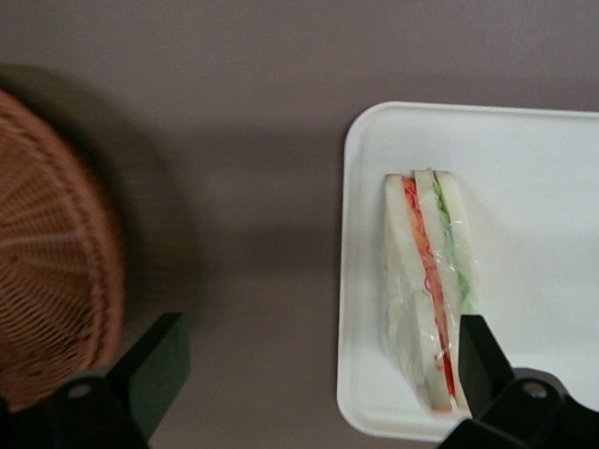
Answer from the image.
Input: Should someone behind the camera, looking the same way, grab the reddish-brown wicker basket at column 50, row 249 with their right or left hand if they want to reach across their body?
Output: right
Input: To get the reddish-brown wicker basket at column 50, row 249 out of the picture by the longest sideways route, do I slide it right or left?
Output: right
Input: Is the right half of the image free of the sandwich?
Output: no
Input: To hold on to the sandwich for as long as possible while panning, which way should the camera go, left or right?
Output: right
